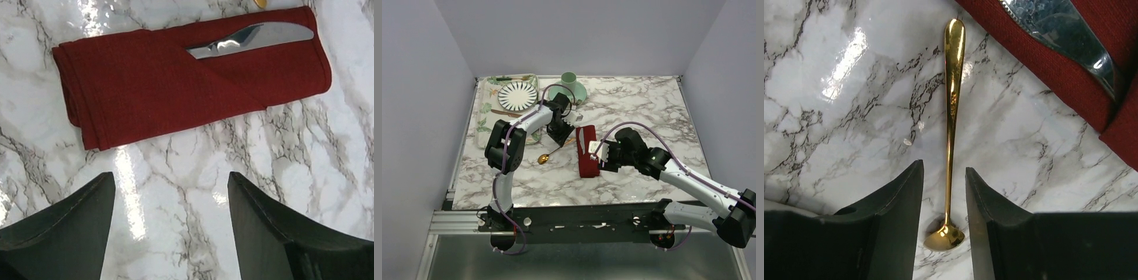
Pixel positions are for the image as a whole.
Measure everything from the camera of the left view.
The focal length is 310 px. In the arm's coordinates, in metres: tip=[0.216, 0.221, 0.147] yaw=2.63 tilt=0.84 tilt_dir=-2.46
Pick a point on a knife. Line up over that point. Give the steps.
Knife: pixel (253, 36)
Going straight down, the gripper lands at: (120, 148)
Gap right in the picture ≈ 0.125 m
Gap up in the picture ≈ 0.098 m
Picture right, in the arm's axes = (cos(yaw), sin(yaw)) = (cos(2.63), sin(2.63)) = (-0.872, 0.490)
Picture up, in the arm's axes = (-sin(yaw), cos(yaw)) = (-0.490, -0.872)
Move = gap right · picture right + gap up · picture up = 0.125 · (-0.872, 0.490) + 0.098 · (-0.490, -0.872) = (-0.157, -0.024) m
Target = tip + move = (0.216, 0.221) + (-0.157, -0.024) = (0.059, 0.197) m
Distance to move = √((-0.157)² + (-0.024)²) = 0.159 m
Already lined up (within 0.02 m)? 0.159 ≥ 0.02, so no
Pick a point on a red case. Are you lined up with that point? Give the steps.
Red case: pixel (141, 88)
Going straight down, the gripper lands at: (120, 148)
Gap right in the picture ≈ 0.016 m
Gap up in the picture ≈ 0.048 m
Picture right, in the arm's axes = (cos(yaw), sin(yaw)) = (cos(2.63), sin(2.63)) = (-0.872, 0.490)
Picture up, in the arm's axes = (-sin(yaw), cos(yaw)) = (-0.490, -0.872)
Move = gap right · picture right + gap up · picture up = 0.016 · (-0.872, 0.490) + 0.048 · (-0.490, -0.872) = (-0.037, -0.034) m
Target = tip + move = (0.216, 0.221) + (-0.037, -0.034) = (0.179, 0.187) m
Distance to move = √((-0.037)² + (-0.034)²) = 0.050 m
Lined up (within 0.02 m)? 0.050 ≥ 0.02, so no
